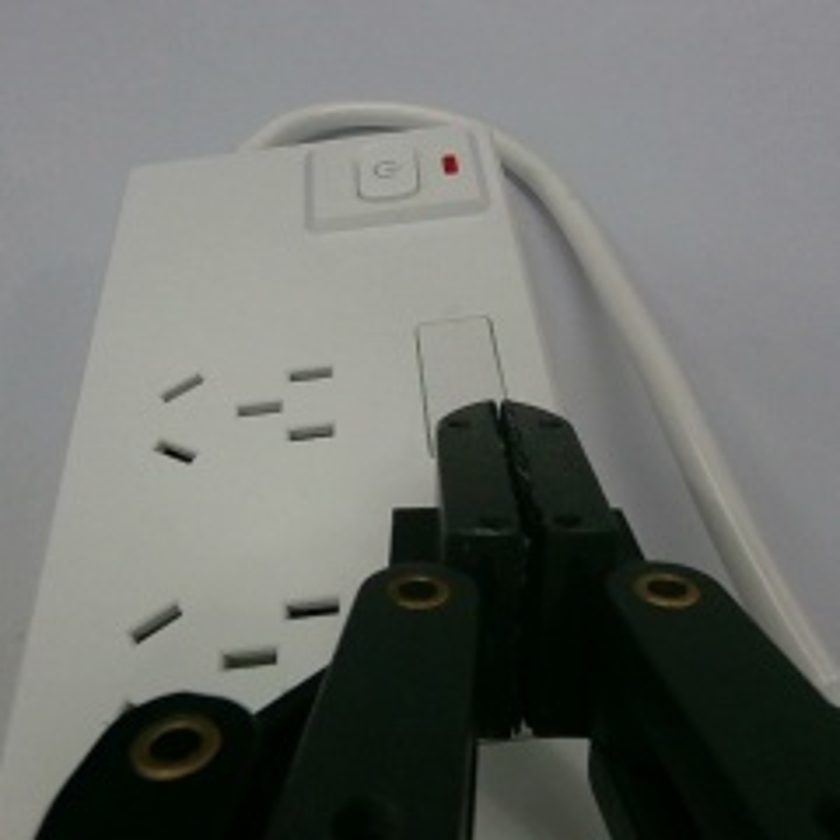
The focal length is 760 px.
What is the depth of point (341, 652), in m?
0.063
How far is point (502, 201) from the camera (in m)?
0.157
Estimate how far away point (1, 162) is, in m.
0.223
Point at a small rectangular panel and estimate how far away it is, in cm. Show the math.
Pixel: (456, 362)
Edge pixels: (420, 389), (503, 378)
Size in pixels = √((503 - 420)² + (389 - 378)²) = 84 px
Real size ≈ 1.4 cm
Distance from the camera = focal length · real size / size in pixels = 760 · 1.4 / 84 = 12.7 cm
